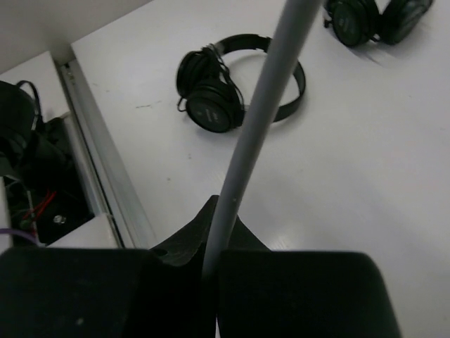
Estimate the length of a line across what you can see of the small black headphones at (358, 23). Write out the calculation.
Real span ≈ 12.4 cm
Opposite edges: (324, 23), (416, 23)
Span in the image = 416 − 324 = 92 px
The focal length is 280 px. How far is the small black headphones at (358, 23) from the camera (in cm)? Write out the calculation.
Distance = focal length × real span ÷ span in the image = 280 × 12.4 ÷ 92 = 37.7 cm
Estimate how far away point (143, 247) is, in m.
0.316
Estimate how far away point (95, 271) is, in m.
0.032
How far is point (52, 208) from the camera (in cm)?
35.4
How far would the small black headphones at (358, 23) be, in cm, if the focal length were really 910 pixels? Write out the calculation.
Distance = focal length × real span ÷ span in the image = 910 × 12.4 ÷ 92 = 122.7 cm
